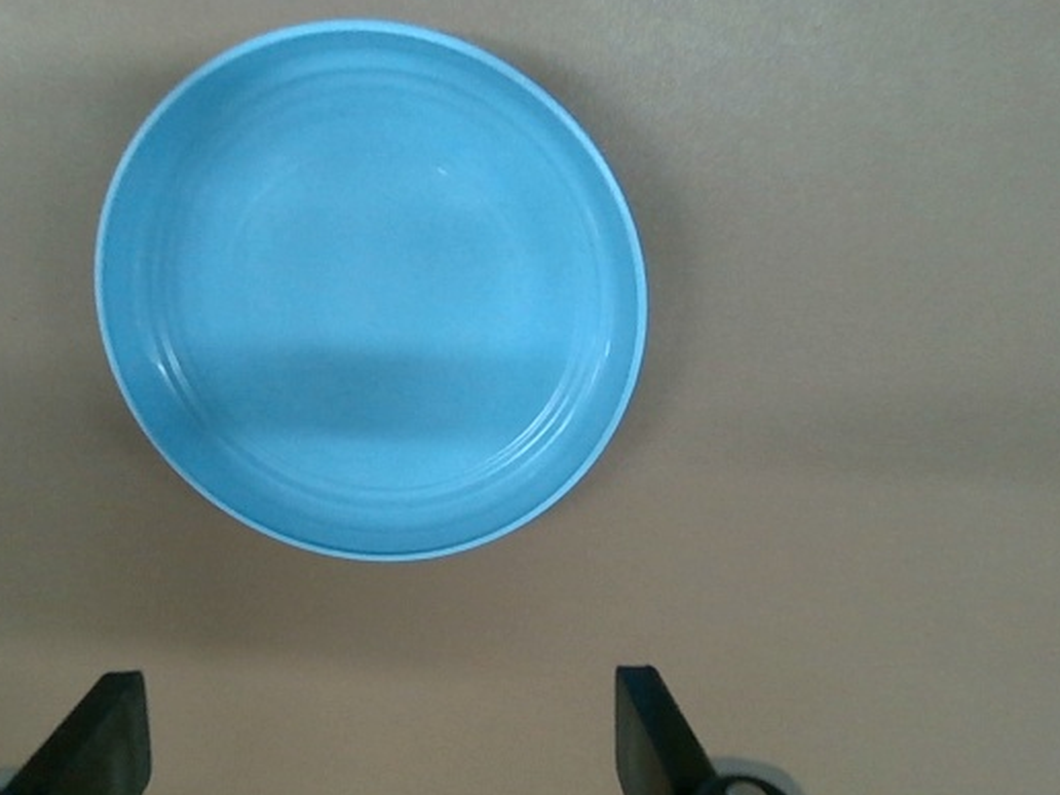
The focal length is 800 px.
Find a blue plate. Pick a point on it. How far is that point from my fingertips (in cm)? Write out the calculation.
Where the fingertips would meet: at (383, 678), depth ≈ 16.4 cm
Blue plate: at (374, 313), depth ≈ 30.1 cm
Ahead = object depth - fingertip depth = 30.1 - 16.4 = 13.7 cm
Right of the fingertips ≈ -1.2 cm
Down from the fingertips ≈ -8.8 cm
Straight-line distance = sqrt(ahead^2 + right^2 + down^2) = sqrt(13.7^2 + (-1.2)^2 + (-8.8)^2) = 16.3 cm
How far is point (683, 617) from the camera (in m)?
0.341
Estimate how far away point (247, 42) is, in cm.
25.1
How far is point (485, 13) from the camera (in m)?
0.265
